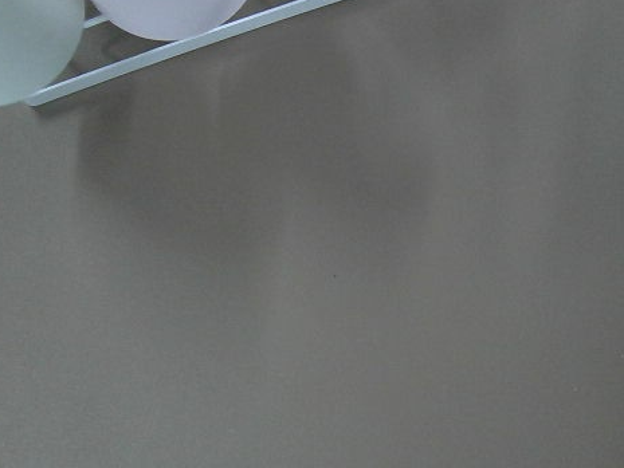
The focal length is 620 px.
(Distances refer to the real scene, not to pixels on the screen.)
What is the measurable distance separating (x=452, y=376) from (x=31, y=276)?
0.754 feet

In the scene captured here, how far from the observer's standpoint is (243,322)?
332mm

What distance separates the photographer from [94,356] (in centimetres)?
33.6

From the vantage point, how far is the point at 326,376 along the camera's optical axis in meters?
0.33

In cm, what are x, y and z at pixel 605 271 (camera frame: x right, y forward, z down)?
(15.5, 32.1, 2.0)

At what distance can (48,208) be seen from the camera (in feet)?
1.12

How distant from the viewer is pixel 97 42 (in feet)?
1.12

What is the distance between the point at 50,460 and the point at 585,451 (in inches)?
11.18

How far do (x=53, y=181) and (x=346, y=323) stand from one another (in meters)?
0.17

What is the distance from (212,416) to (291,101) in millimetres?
172

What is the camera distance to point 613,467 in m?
0.32

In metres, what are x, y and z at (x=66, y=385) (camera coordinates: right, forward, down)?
(-0.130, 0.337, 0.081)

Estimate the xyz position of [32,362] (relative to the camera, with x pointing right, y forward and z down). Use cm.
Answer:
(-14.8, 33.8, 6.9)

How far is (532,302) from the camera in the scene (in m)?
0.32

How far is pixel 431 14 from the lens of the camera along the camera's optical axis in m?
0.33

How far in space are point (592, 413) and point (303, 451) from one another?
154mm

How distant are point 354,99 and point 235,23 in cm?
7.2

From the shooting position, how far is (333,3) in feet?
1.10
